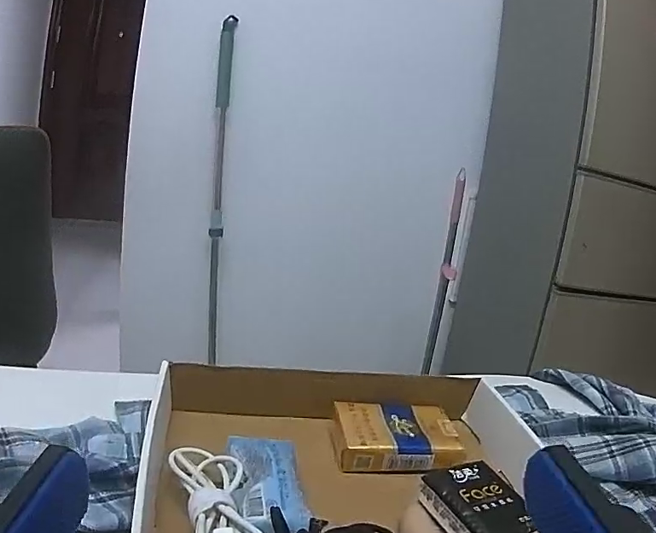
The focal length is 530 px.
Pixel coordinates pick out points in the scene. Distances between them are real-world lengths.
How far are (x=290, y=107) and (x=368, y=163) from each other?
0.25 meters

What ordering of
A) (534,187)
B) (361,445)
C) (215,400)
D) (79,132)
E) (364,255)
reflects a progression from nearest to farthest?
1. (361,445)
2. (215,400)
3. (534,187)
4. (364,255)
5. (79,132)

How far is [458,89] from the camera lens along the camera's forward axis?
1359mm

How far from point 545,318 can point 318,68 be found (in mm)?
820

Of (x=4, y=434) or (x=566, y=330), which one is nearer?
(x=4, y=434)

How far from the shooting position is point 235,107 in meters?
1.27

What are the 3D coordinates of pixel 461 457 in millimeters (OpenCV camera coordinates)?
(93, 130, 336)

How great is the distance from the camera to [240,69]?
1251 millimetres

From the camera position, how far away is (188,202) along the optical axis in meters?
1.32

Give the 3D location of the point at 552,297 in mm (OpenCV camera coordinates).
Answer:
(475, 60, 1038)

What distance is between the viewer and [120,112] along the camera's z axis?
11.675 feet

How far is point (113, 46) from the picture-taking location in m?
3.42

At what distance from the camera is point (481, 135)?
4.616ft

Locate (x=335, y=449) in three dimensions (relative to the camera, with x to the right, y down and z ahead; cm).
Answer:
(0.6, 12.3, 33.8)

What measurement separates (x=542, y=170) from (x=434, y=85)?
1.357ft

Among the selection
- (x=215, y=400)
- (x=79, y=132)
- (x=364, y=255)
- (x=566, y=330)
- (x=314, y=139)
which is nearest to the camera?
(x=215, y=400)

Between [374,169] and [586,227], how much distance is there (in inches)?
23.45

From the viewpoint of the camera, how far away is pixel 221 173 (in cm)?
130.0

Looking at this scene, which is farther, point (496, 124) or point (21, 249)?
point (496, 124)

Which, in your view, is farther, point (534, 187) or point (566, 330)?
point (534, 187)

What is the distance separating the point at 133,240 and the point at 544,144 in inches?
41.27

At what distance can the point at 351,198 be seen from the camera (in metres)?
1.39

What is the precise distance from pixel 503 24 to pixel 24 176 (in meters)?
1.25
